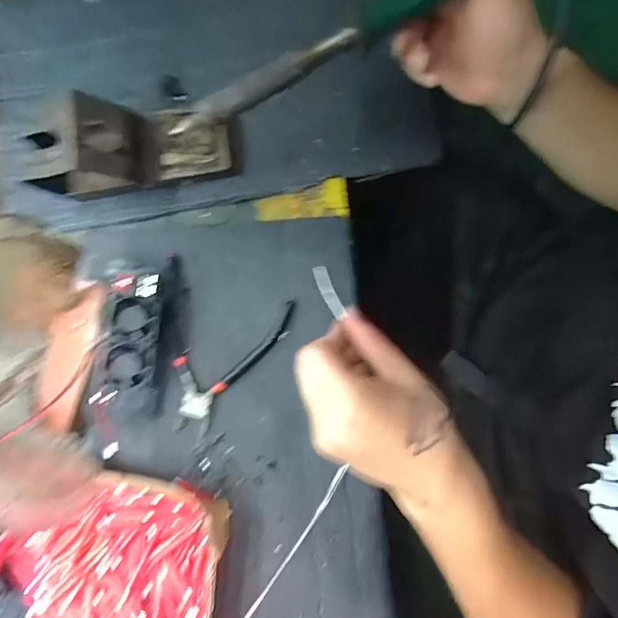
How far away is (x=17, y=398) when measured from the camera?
352mm

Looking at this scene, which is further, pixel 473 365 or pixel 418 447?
pixel 473 365

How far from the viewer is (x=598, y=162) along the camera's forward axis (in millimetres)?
404

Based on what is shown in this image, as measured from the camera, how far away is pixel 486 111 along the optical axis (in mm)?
346

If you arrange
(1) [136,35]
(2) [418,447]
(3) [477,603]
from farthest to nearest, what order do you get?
(1) [136,35] > (3) [477,603] > (2) [418,447]

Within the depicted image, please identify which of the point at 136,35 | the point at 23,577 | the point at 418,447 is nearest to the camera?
the point at 418,447

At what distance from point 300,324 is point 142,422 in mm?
168

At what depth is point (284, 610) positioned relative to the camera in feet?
1.164

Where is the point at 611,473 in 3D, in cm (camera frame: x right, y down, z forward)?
(19.4, 10.5, 26.3)

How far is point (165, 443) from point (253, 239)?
20.8 centimetres

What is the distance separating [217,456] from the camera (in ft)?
1.218

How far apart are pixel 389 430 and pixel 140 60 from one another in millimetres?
434

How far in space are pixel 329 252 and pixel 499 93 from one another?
0.192m

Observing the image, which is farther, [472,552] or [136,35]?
[136,35]

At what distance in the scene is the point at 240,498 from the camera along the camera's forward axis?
36.5cm

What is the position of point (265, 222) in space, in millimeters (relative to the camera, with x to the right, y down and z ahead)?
(-44, -87, 402)

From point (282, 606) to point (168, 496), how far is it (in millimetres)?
140

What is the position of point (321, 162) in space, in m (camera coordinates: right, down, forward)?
(0.012, -0.151, 0.413)

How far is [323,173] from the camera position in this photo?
0.414m

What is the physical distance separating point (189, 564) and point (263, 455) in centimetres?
10.2

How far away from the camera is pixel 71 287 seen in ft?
1.164

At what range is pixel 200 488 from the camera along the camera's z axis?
36.8 cm

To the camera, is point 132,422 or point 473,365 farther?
point 473,365
